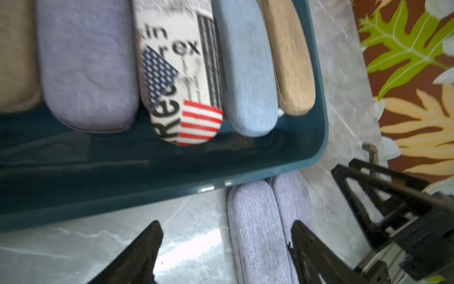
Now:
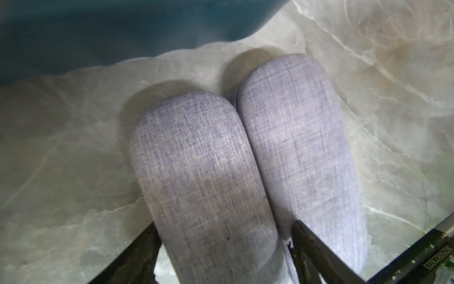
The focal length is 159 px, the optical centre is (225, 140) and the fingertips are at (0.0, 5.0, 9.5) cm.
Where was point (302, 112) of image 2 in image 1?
[297, 193]
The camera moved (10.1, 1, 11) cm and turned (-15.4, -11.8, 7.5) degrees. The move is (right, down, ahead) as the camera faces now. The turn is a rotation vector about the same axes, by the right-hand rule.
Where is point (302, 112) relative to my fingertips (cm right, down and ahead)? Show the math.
In image 1: (297, 193)
Lens distortion: small
With the camera's turn undone = (297, 193) rotated by (15.4, 11.8, -7.5) degrees = (341, 139)
Shift in x = 341 - 302 = 39 px
Pixels from centre = 341 - 225 = 116 px
Depth = (focal length * move right - pixels from centre * move ahead) / shift = (159 * 10.1 - 116 * 11) / 39 = (1605.9 - 1276) / 39 = 329.9 / 39 = 8.5 cm
Right of the camera = (x - centre x) * depth / focal length = (302 - 225) * 8.5 / 159 = 4.1 cm
Down from the camera = (y - centre y) * depth / focal length = (112 - 140) * 8.5 / 159 = -1.5 cm
From the fingertips = (right, down, depth) - fingertips = (4.1, -1.5, 8.5) - (0.0, 5.0, 9.5) = (4.1, -6.5, -1.0) cm
Between the fingers? no
